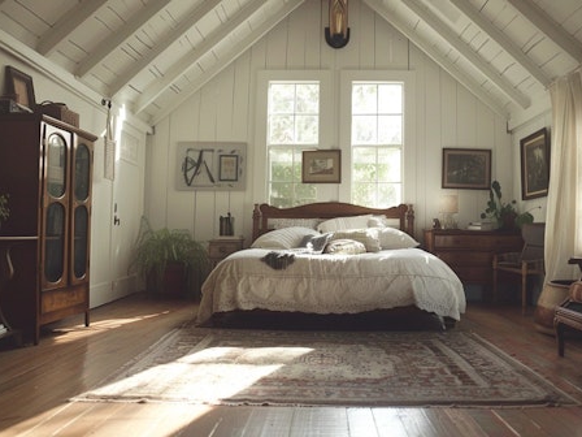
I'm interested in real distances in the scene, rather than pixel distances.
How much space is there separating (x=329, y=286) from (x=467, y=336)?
3.69 feet

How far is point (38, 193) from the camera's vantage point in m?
3.22

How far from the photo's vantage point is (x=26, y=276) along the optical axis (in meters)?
3.22

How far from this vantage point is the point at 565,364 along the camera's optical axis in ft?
8.74

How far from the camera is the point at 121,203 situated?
17.9 ft

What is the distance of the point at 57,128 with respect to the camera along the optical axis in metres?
3.47

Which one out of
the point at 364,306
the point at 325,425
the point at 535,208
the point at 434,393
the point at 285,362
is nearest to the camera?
the point at 325,425

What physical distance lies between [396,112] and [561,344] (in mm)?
3879

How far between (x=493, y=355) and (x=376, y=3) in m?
4.71

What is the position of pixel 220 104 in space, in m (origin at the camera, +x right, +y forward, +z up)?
(-0.92, 6.13, 1.49)

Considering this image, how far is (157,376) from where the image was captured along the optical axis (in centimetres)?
249

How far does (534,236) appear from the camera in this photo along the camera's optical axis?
484 cm

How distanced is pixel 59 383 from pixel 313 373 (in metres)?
1.30

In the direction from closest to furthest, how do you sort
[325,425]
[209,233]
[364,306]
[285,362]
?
1. [325,425]
2. [285,362]
3. [364,306]
4. [209,233]

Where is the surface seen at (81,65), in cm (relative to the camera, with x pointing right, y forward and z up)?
(-194, 442, 142)

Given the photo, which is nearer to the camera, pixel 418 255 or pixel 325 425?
pixel 325 425

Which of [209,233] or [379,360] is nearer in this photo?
[379,360]

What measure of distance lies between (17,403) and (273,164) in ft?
14.4

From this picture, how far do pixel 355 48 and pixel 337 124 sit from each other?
3.42 ft

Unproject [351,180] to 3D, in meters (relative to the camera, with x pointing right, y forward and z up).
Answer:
(0.79, 5.95, 0.50)

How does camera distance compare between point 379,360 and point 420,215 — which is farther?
point 420,215

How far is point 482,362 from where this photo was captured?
272 centimetres

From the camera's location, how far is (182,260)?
5.58m
